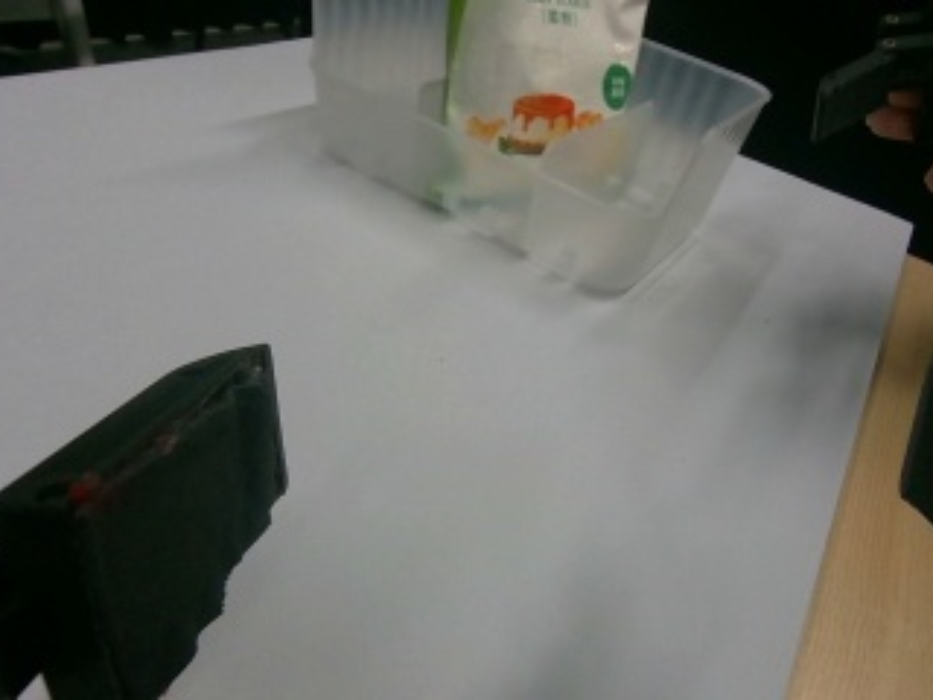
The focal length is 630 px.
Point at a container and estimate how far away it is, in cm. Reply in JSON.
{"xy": [599, 205], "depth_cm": 28.8}
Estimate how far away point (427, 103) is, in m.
0.333
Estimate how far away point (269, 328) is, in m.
0.254
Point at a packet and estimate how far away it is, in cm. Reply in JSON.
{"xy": [540, 51], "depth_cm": 32.2}
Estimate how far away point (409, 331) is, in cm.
26.9
